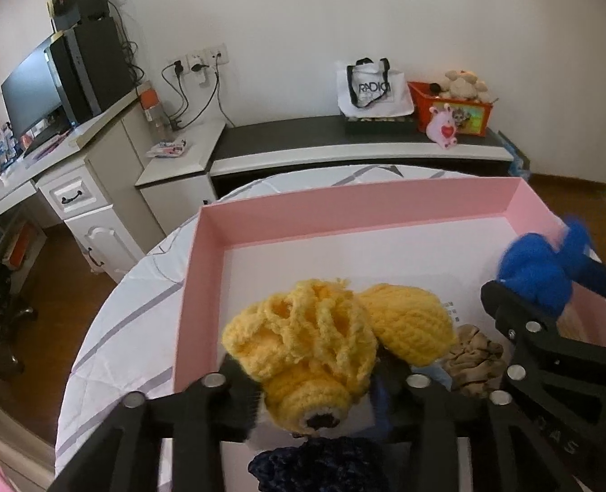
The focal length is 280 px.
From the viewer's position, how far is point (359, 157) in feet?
3.009

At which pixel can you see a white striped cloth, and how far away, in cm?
[130, 324], 24.2 cm

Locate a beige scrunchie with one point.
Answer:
(474, 360)

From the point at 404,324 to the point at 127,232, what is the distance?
106.9cm

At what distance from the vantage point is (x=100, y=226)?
2.796 feet

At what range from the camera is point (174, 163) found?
3.212 feet

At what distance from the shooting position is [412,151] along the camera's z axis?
91.8 cm

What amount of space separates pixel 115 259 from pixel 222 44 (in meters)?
0.918

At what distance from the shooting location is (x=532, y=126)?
37.91 inches

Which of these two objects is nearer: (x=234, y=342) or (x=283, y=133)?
(x=234, y=342)

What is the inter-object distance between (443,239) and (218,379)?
0.245m

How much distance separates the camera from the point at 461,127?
37.62 inches

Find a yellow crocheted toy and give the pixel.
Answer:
[311,346]

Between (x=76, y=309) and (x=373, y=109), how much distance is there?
172.4cm

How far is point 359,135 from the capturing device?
1.013 meters

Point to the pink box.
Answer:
(356, 207)

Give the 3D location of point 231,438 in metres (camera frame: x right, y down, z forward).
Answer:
(-0.020, 0.053, 0.064)

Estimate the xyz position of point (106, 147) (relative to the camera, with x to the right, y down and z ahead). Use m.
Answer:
(-0.694, -0.353, 0.784)

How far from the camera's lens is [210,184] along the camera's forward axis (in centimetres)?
92.9

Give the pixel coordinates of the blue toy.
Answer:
[532, 269]

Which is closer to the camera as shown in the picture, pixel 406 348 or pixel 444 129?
pixel 406 348

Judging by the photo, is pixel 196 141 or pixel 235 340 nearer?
pixel 235 340
